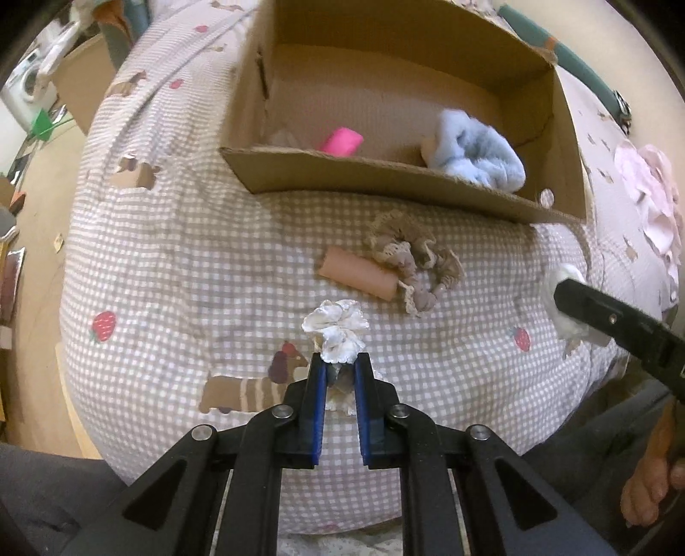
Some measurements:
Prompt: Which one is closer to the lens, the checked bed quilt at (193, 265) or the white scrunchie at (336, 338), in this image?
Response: The white scrunchie, I think.

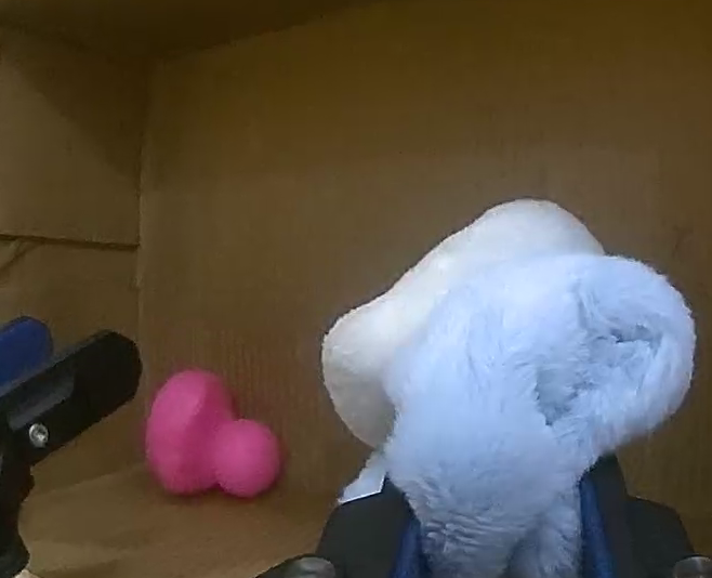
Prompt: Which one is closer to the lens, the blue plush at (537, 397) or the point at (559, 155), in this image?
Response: The blue plush at (537, 397), I think.

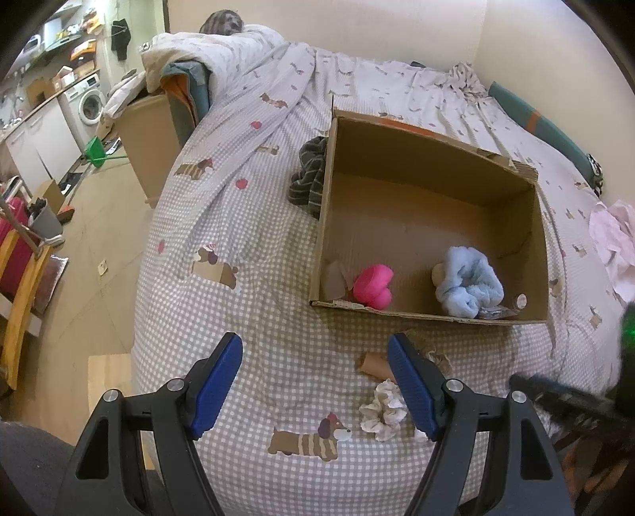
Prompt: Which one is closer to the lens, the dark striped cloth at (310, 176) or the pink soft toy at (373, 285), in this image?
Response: The pink soft toy, I think.

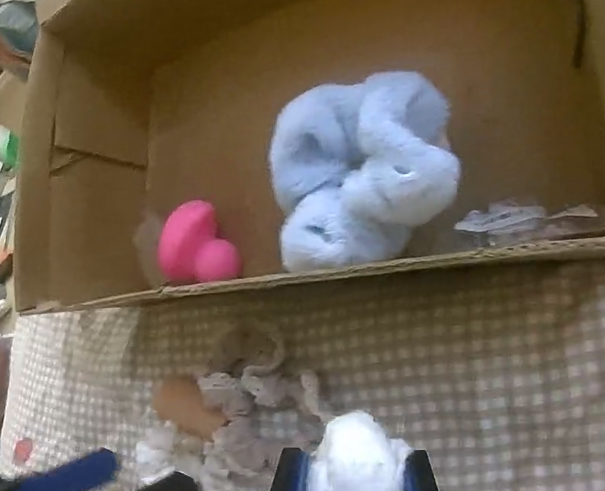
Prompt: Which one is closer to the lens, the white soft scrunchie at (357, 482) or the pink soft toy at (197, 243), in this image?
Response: The white soft scrunchie, I think.

